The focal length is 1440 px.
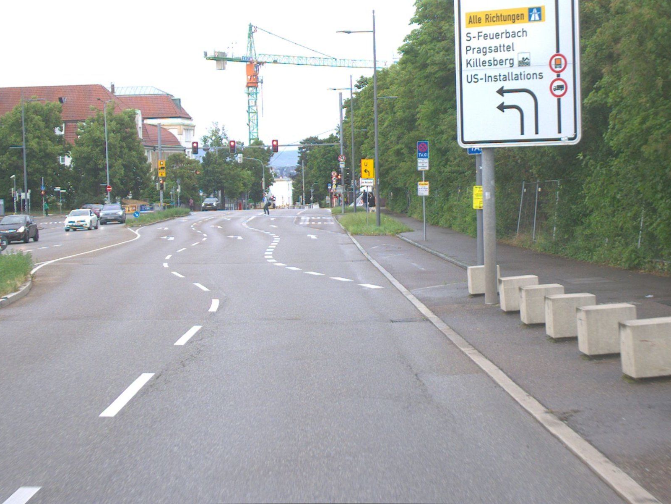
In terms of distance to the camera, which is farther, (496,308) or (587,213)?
(587,213)

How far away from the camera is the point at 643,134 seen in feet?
89.6

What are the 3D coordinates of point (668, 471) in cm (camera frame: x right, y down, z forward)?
(192, 126, 832)

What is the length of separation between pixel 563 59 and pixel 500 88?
3.57 ft

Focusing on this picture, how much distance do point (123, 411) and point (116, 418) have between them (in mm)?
324

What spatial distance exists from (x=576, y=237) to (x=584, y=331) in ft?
77.7

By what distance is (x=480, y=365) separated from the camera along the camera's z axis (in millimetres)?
14339

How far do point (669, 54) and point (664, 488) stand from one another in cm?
1675

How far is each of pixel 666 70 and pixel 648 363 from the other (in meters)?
13.2

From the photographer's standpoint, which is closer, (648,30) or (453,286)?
(648,30)

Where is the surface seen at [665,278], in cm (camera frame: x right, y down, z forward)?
(565, 44, 2465)

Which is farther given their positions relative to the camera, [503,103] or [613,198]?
[613,198]

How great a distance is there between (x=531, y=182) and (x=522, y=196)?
3.14ft

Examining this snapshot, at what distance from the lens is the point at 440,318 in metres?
20.4

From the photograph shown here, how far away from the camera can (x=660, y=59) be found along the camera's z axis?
2420 cm

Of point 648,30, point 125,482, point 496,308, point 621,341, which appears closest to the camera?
point 125,482

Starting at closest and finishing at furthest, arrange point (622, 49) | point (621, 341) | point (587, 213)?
point (621, 341), point (622, 49), point (587, 213)

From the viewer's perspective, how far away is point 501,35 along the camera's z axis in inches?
851

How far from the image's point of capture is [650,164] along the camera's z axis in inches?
1156

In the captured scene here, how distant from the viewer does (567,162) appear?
1468 inches

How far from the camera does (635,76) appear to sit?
2571 centimetres

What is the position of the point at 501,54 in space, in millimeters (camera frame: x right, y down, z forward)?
(2498, -2945, 21629)

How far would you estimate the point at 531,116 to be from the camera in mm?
21449
